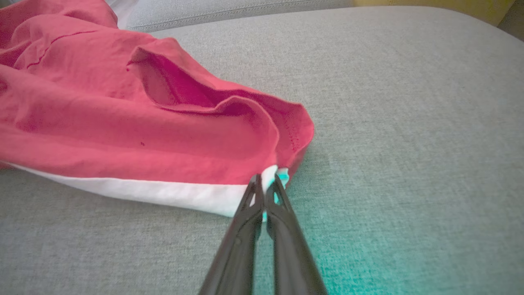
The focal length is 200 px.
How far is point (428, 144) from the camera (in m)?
0.126
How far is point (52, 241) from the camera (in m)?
0.107
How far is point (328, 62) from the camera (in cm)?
18.1
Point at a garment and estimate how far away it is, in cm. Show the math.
Position in the image: (124, 124)
Opposite edges: (115, 196), (168, 38)
Span in the image = sqrt((168 - 115)^2 + (196 - 38)^2) = 167 px
True span: about 10.6 cm
Distance from the camera = focal length * true span / span in the image = 200 * 10.6 / 167 = 12.7 cm
